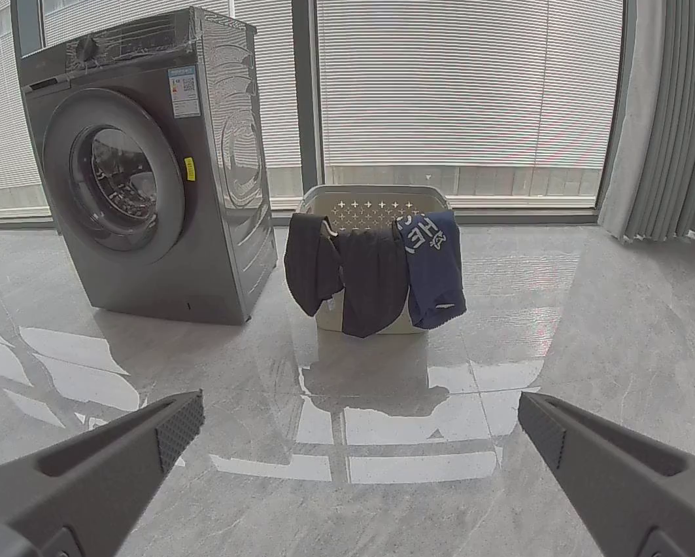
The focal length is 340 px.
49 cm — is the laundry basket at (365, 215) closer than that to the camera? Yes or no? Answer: No.
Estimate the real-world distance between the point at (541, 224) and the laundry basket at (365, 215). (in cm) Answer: 102.7 cm.
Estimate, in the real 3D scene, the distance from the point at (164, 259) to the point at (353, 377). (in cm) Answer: 58.6 cm.
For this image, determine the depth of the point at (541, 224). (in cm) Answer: 150.7 cm.
